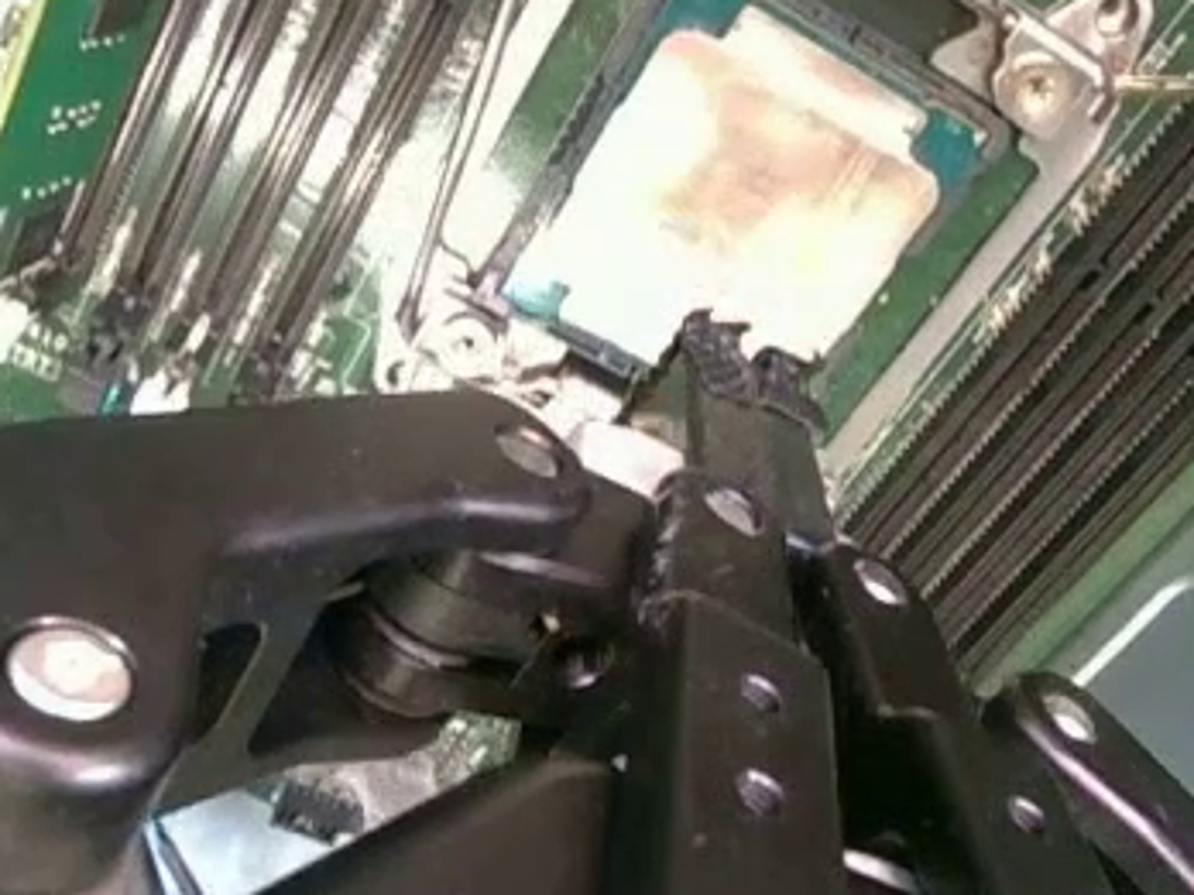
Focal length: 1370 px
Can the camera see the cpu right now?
yes
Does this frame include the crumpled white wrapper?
no
